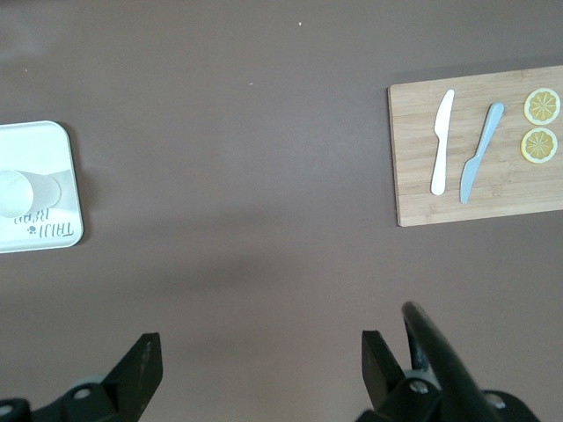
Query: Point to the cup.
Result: [27, 192]
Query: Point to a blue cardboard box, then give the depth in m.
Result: blue cardboard box not found
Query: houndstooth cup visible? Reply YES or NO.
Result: NO
